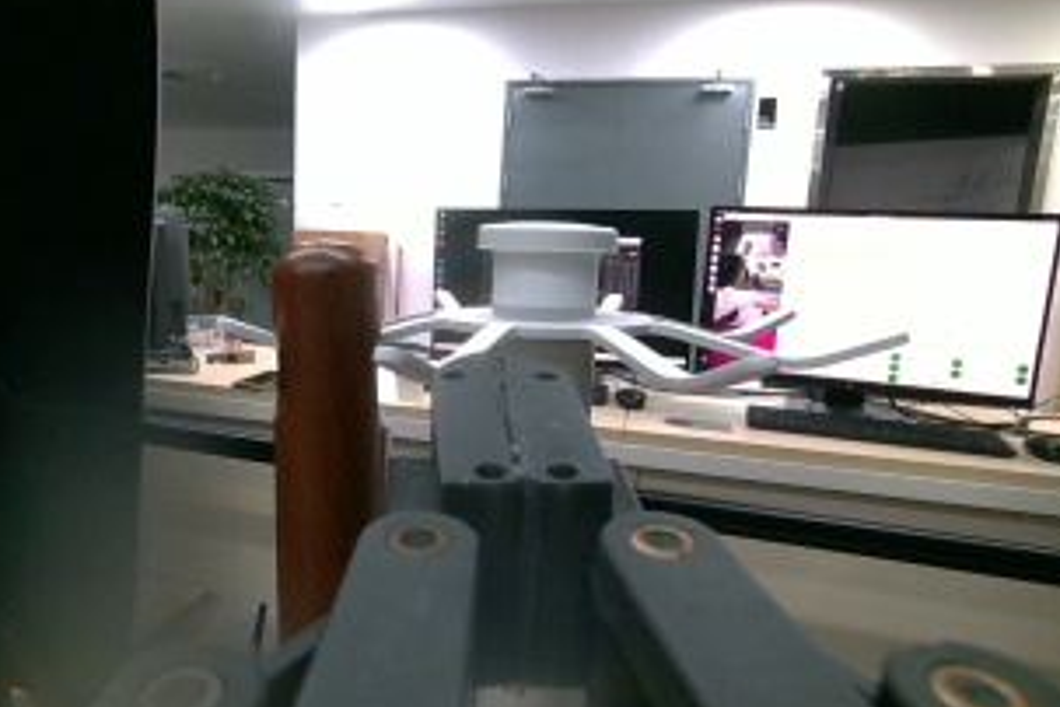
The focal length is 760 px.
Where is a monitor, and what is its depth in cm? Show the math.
Location: (939, 278)
Edges: (879, 394), (884, 216)
Apparent size = √((884 − 879)² + (394 − 216)²) = 178 px
Actual size ≈ 34.7 cm
Depth = focal length × actual size ÷ apparent size = 760 × 34.7 ÷ 178 = 148.2 cm
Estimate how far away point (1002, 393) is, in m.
1.413
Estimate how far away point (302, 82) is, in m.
5.090
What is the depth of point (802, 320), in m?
1.521
